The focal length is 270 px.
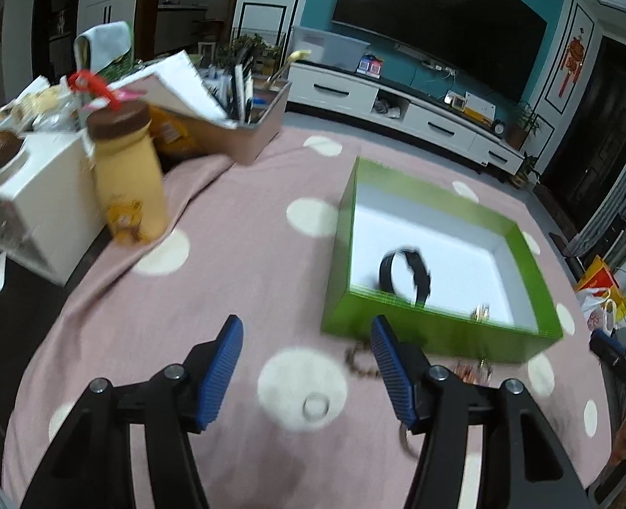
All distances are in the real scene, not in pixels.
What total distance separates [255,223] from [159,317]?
15.2 cm

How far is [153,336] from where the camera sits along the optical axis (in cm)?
19.1

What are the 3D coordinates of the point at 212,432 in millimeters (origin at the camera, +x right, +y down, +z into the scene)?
(-72, 129, 157)

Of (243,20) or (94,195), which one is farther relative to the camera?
(243,20)

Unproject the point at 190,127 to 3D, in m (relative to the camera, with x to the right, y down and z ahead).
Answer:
(-0.162, -0.168, 0.306)

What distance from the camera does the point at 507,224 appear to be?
0.341 meters

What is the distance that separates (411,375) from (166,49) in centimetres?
344.4

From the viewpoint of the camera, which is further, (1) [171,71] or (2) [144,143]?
(1) [171,71]

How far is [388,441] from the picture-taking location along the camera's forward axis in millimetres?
179

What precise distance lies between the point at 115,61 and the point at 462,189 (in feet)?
2.384

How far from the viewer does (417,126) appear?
1693 mm

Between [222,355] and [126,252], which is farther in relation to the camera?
[126,252]

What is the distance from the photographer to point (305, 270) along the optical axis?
0.916 ft

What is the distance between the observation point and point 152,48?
1630 millimetres

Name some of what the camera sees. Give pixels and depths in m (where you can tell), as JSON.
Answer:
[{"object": "small ring", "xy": [315, 406]}, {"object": "black watch", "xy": [405, 275]}, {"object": "brown beaded bracelet", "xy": [361, 361]}, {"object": "green box", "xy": [438, 332], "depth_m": 0.207}]

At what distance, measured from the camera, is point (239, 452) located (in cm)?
15.2

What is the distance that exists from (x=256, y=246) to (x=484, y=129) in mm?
2140

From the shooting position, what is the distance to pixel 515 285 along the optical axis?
1.023 feet
